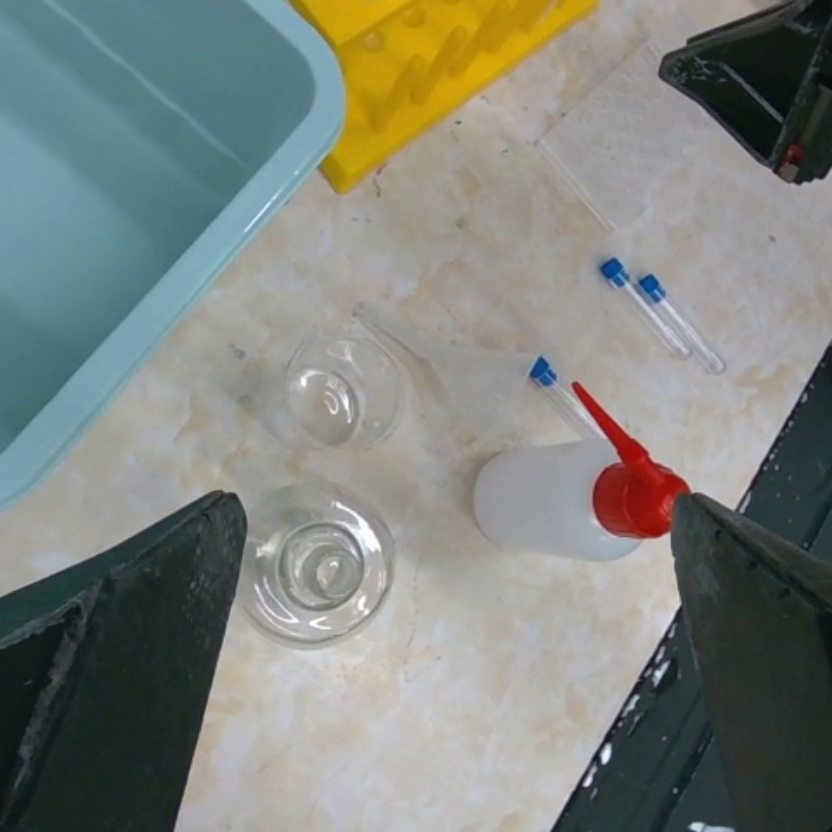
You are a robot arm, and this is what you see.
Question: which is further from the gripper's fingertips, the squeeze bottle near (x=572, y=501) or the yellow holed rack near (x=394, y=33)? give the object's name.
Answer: yellow holed rack

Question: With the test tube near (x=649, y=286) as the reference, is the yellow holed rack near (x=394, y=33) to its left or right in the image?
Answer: left

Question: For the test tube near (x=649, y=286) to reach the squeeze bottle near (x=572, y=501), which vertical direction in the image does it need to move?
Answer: down

